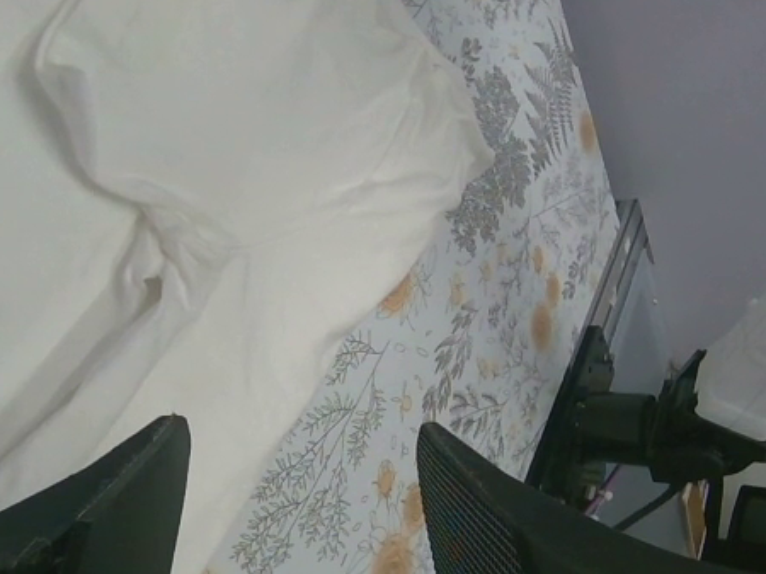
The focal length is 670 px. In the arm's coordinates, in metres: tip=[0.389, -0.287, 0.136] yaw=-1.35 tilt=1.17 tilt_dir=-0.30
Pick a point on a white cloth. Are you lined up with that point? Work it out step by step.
White cloth: pixel (251, 89)
Spot straight below the gripper: (39, 415)
Gap right in the picture ≈ 0.086 m
Gap up in the picture ≈ 0.138 m
Picture right, in the arm's axes = (cos(yaw), sin(yaw)) = (cos(-1.35), sin(-1.35)) = (0.219, -0.976)
Picture up, in the arm's axes = (-sin(yaw), cos(yaw)) = (0.976, 0.219)
Move = gap right · picture right + gap up · picture up = 0.086 · (0.219, -0.976) + 0.138 · (0.976, 0.219) = (0.154, -0.054) m
New position = tip + move = (0.389, -0.287) + (0.154, -0.054) = (0.543, -0.341) m
Length of the move = √(0.154² + (-0.054)²) = 0.163 m
Lined up (within 0.02 m)? 0.163 ≥ 0.02, so no
